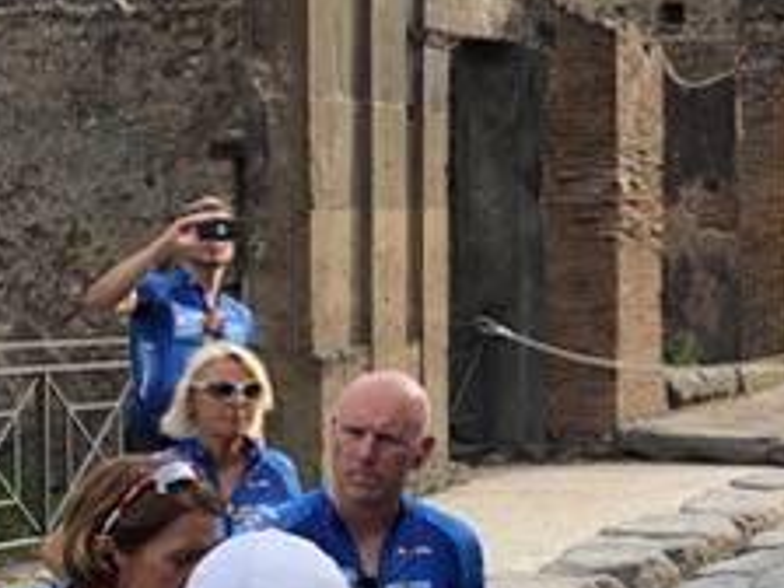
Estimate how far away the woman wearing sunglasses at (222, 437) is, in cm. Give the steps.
Endpoints: (197, 350), (251, 526)
Actual size ~ 38.0 cm
Size in pixels = sqrt((251 - 197)**2 + (526 - 350)**2) = 184 px
Focal length ~ 2340 px
Depth = focal length * actual size / size in pixels = 2340 * 38.0 / 184 = 483.3 cm
